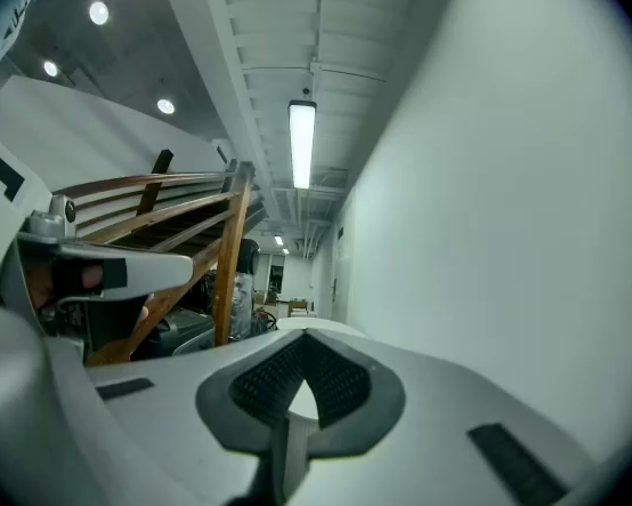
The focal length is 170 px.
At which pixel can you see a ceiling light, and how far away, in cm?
(301, 136), 118.5 cm

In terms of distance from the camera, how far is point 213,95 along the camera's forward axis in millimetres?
856

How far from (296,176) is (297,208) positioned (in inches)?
41.76

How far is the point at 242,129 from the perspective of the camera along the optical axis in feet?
4.00

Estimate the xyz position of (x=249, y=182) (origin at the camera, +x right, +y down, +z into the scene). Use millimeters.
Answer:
(-696, -744, 1663)

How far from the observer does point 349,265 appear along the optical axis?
66.40 inches

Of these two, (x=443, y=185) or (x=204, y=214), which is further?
(x=204, y=214)

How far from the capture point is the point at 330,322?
1.31 metres

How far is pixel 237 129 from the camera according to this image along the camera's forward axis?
3.990ft

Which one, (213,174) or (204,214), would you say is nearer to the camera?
(213,174)

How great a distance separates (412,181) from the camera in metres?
0.72

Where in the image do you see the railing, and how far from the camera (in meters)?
(231, 251), 1.477 meters

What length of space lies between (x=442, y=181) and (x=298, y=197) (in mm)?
1970

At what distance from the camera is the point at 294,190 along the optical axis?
2209 mm

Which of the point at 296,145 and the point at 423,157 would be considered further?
the point at 296,145

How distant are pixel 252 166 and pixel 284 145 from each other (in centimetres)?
41.2

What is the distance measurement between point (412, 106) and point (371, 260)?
0.93 metres

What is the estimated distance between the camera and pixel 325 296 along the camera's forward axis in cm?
297.4

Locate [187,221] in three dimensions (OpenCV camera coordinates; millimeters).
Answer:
(-1723, -426, 1973)
